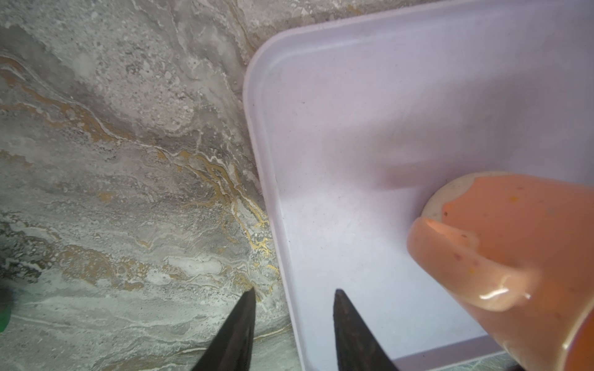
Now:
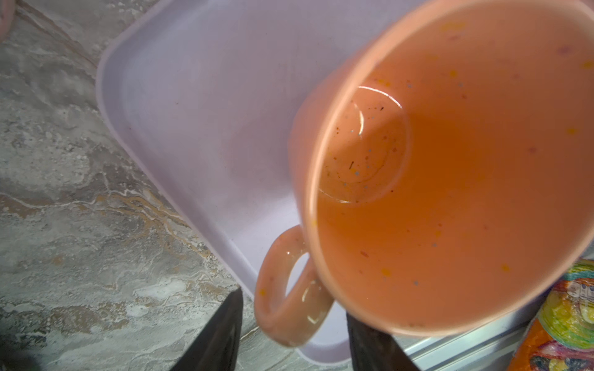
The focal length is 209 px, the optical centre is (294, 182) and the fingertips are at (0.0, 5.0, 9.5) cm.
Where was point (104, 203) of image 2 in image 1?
[185, 160]
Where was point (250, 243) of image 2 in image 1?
[303, 249]
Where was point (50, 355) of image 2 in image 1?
[34, 294]
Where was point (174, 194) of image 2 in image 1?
[266, 179]
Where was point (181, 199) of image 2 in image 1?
[269, 186]
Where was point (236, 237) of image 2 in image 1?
[293, 239]
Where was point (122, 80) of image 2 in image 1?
[270, 62]
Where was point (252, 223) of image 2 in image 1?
[314, 232]
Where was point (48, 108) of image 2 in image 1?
[181, 52]
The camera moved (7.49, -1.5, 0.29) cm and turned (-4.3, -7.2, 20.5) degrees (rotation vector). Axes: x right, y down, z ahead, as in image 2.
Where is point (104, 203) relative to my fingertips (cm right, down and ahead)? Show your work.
Match in image 1: (185, 160)
Lens distortion: small
Without the rotation = (185, 160) rotated by (4.3, 7.2, -20.5) degrees = (212, 179)
Shift in x = 212 - 104 = 108 px
Pixels from centre = 212 - 294 = -82 px
Depth = (focal length * move right - pixels from centre * move ahead) / shift = (209 * 7.49 - (-82) * 0.29) / 108 = (1565.41 - (-23.78)) / 108 = 1589.19 / 108 = 14.7 cm
Right of the camera ≈ -13.5 cm
Down from the camera ≈ 1.4 cm
Offset = (right, down, depth) - fingertips = (-13.5, 1.4, 14.7) - (0.0, 5.0, 9.5) = (-13.5, -3.6, 5.2) cm
Between the fingers? no
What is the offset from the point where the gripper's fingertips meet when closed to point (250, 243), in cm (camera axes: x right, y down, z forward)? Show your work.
Match in image 1: (303, 249)
Lens distortion: small
Without the rotation = (303, 249) rotated by (4.3, 7.2, -20.5) degrees = (349, 222)
Shift in x = 349 - 250 = 99 px
Pixels from centre = 349 - 294 = 55 px
Depth = (focal length * move right - pixels from centre * move ahead) / shift = (209 * 7.49 - 55 * 0.29) / 99 = (1565.41 - 15.95) / 99 = 1549.46 / 99 = 15.7 cm
Right of the camera ≈ -3.4 cm
Down from the camera ≈ 4.3 cm
Offset = (right, down, depth) - fingertips = (-3.4, 4.3, 15.7) - (0.0, 5.0, 9.5) = (-3.4, -0.7, 6.2) cm
Between the fingers? no
